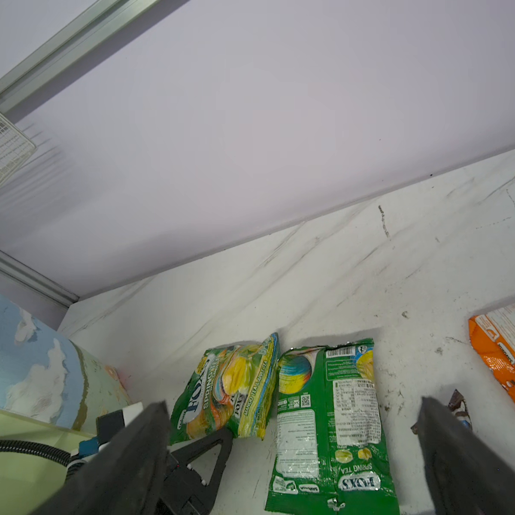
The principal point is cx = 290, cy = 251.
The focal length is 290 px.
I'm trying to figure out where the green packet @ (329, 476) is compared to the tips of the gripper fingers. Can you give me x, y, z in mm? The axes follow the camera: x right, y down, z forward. (42, 165, 197)
